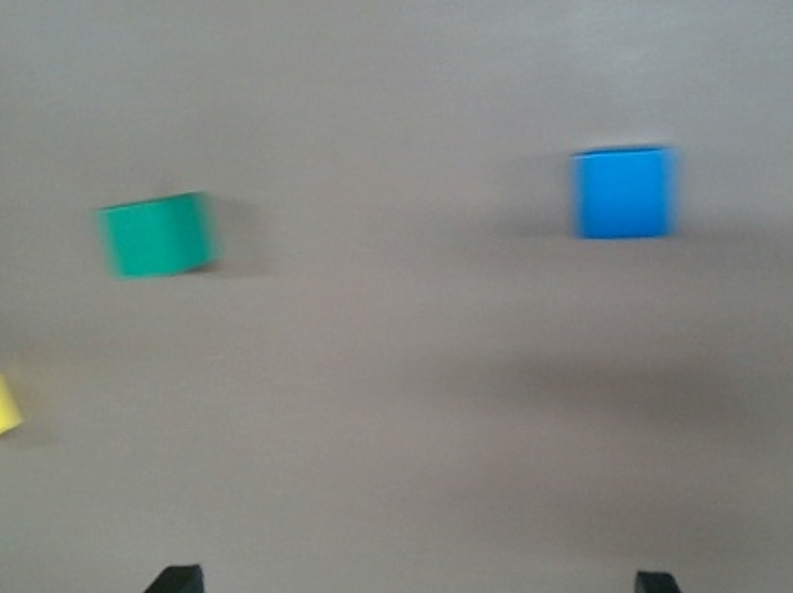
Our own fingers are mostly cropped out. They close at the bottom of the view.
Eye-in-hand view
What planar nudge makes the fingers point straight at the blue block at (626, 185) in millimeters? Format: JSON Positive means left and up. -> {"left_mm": -100, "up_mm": 107}
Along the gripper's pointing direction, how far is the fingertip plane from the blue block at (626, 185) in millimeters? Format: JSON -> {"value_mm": 264}
